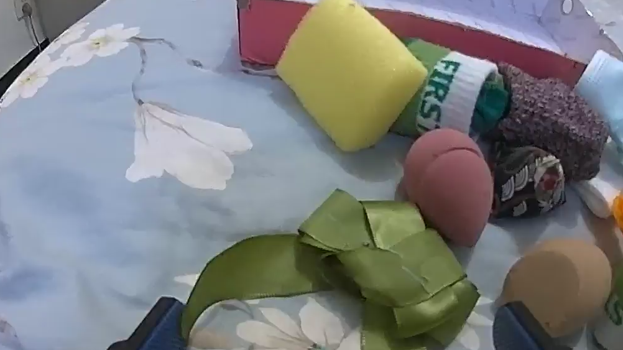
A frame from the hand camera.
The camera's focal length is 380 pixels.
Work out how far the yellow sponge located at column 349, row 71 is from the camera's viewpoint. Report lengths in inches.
around 6.8 inches
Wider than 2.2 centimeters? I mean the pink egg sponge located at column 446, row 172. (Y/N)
Y
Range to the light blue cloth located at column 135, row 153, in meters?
around 0.167 meters
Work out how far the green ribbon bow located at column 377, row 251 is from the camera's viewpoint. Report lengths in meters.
around 0.141 meters
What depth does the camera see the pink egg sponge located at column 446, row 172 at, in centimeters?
around 15.0 centimeters
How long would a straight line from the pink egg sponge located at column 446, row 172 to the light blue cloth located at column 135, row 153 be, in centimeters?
around 14.5 centimeters
